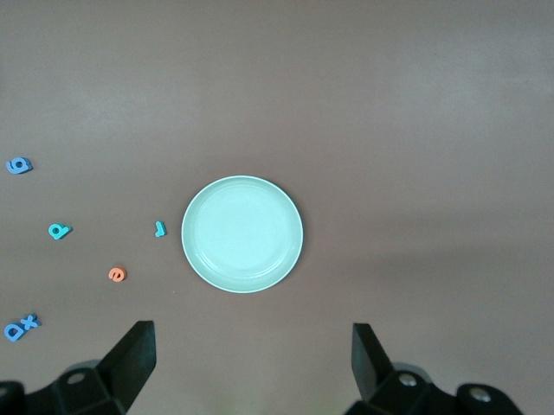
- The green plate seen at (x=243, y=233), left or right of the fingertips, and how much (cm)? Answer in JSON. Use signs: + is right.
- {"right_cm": -4.6}
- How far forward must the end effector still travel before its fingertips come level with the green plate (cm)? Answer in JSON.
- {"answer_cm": 40.5}
